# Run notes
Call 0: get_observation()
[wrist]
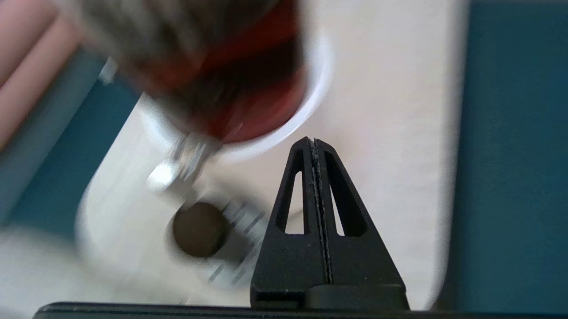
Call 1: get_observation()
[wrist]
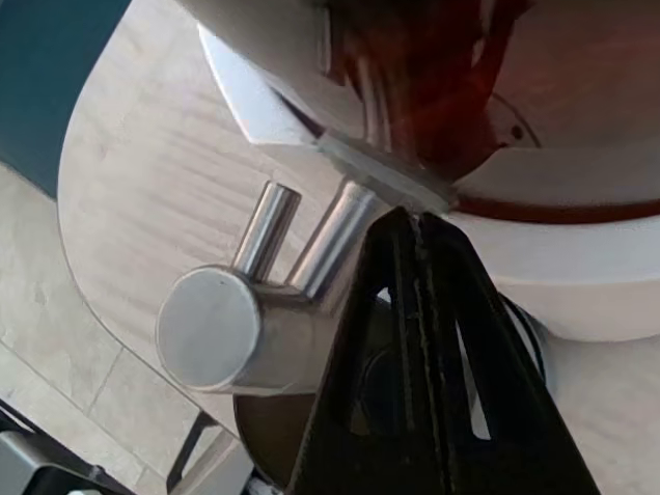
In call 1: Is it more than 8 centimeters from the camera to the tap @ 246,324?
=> yes
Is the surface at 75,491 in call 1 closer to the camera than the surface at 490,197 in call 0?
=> no
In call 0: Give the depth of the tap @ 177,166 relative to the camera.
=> 26.1 centimeters
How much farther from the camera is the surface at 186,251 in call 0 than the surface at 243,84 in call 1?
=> 13.8 centimeters
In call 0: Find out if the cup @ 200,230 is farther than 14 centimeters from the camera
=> yes
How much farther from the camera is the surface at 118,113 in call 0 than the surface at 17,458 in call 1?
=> 55.1 centimeters
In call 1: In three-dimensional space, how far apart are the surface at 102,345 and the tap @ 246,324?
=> 142.1 centimeters
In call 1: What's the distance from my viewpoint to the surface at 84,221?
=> 49.8 centimeters
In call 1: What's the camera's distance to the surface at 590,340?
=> 33.5 centimeters
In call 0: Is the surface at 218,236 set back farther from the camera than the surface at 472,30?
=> no
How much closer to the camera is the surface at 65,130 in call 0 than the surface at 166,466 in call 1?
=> 22.7 centimeters
